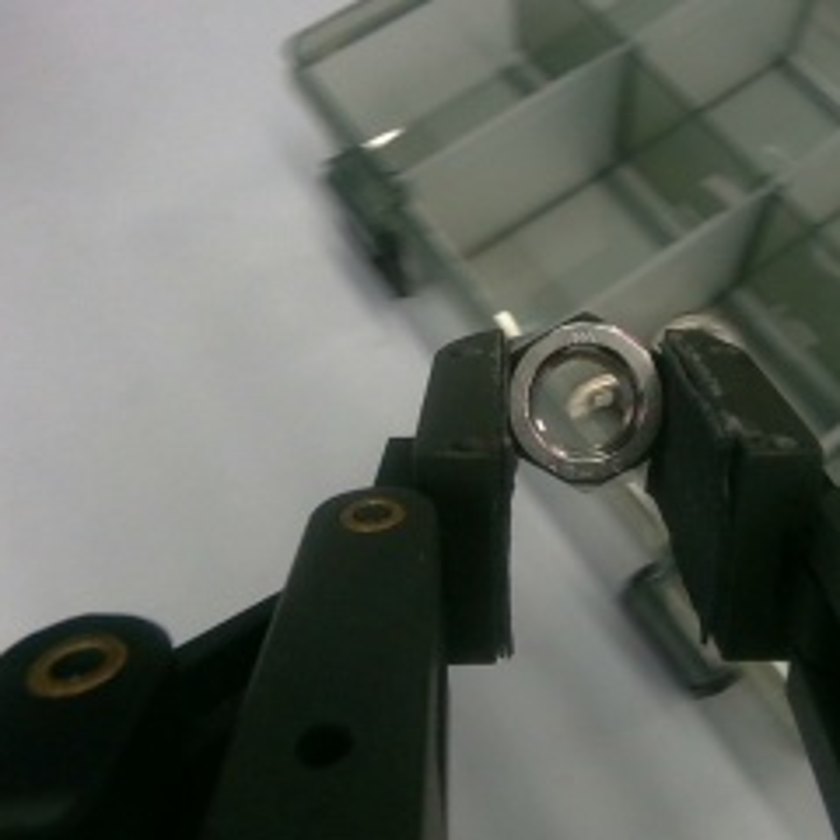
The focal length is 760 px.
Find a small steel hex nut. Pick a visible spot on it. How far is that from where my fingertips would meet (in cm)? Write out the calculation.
Where the fingertips would meet: pixel (591, 464), depth ≈ 11.2 cm
Small steel hex nut: pixel (586, 383), depth ≈ 9.6 cm
Forward = object depth - fingertip depth = 9.6 - 11.2 = -1.6 cm
Right of the fingertips ≈ -0.2 cm
Down from the fingertips ≈ -1.1 cm
Total distance = √(forward² + right² + down²) = √((-1.6)² + (-0.2)² + (-1.1)²) = 2.0 cm
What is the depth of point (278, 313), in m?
0.20
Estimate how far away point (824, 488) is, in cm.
7.4
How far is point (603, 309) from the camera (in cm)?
15.2
